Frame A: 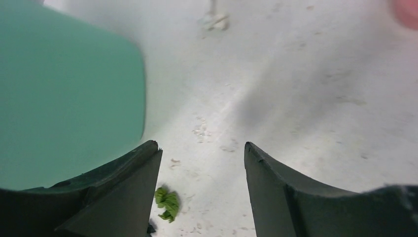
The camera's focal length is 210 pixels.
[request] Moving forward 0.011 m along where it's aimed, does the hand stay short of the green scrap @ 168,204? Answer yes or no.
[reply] Yes.
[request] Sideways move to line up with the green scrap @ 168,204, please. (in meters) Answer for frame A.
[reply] 0.054 m left.
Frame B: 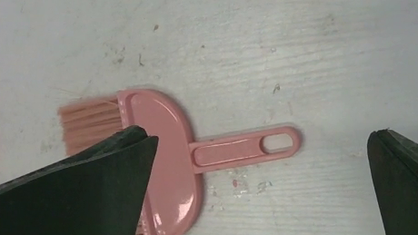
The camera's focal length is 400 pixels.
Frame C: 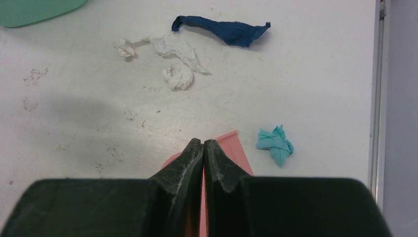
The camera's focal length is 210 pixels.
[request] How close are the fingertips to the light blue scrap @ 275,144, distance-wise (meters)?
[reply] 0.169 m.
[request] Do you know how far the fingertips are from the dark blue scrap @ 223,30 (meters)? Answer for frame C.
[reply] 0.249 m.
